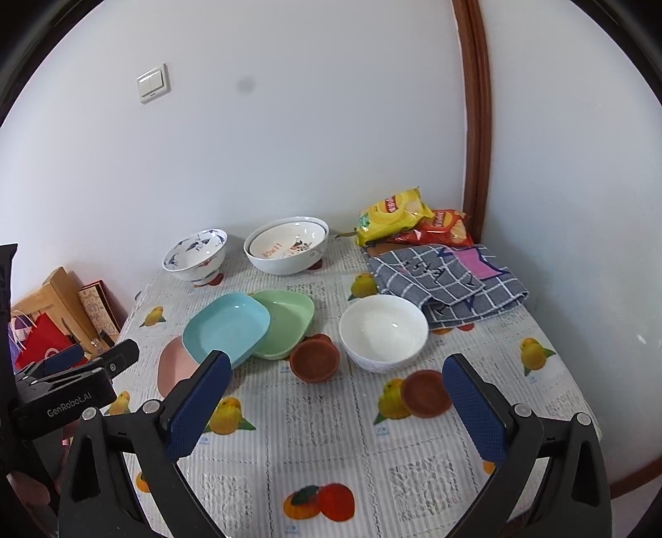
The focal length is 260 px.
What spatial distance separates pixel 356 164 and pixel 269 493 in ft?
2.215

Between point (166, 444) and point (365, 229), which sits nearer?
point (166, 444)

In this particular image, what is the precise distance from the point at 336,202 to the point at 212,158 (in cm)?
34.5

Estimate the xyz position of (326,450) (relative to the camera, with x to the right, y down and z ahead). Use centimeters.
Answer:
(-1.3, 20.8, 26.5)

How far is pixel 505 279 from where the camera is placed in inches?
15.77

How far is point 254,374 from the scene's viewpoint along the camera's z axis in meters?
0.365

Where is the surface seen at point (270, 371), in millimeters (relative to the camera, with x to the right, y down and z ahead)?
(-102, 138, 368)

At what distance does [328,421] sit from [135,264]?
0.766 metres

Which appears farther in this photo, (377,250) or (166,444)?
(377,250)

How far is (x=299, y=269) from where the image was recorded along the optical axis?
52.5cm

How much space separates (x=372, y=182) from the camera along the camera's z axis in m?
0.623

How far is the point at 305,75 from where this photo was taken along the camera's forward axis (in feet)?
1.445

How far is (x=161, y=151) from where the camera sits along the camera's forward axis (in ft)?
1.559

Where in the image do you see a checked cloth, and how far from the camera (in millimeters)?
[447,282], 441 millimeters

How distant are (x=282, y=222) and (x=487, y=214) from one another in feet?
1.894

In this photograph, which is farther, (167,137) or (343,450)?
(167,137)

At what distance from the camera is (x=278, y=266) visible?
0.503 meters

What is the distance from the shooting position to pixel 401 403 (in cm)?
30.6
